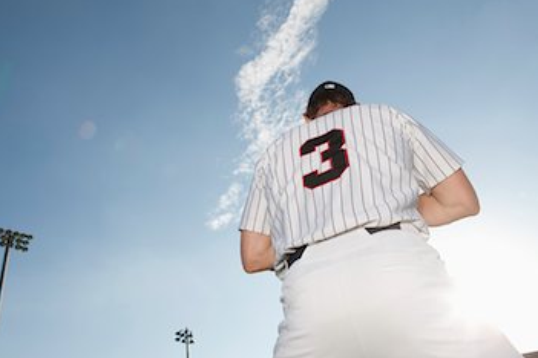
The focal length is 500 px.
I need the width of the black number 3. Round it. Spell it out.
sixteen centimetres
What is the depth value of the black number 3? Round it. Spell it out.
one hundred fifty-eight centimetres
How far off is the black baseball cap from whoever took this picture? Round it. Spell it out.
one hundred eighty-one centimetres
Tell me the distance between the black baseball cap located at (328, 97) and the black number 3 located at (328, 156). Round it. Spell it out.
thirty-three centimetres
